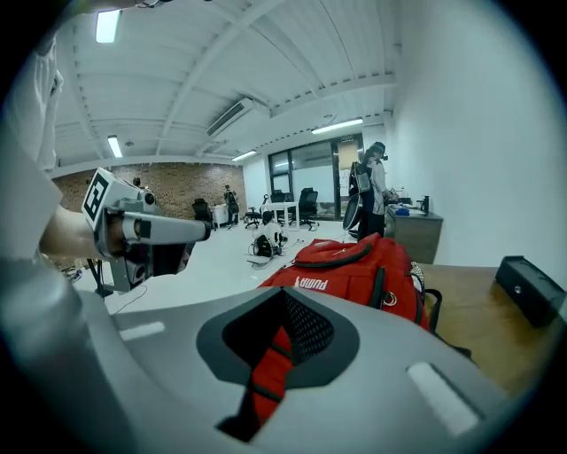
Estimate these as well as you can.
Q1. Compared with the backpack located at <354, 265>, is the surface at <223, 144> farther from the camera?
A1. yes

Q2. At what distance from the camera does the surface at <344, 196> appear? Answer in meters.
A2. 3.76 metres

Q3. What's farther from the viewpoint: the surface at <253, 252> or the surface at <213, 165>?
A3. the surface at <213, 165>

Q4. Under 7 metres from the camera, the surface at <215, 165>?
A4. yes

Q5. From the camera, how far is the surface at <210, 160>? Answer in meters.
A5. 4.30 metres

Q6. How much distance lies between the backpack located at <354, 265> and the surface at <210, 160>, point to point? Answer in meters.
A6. 5.51 metres

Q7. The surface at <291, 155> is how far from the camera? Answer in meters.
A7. 4.50 metres

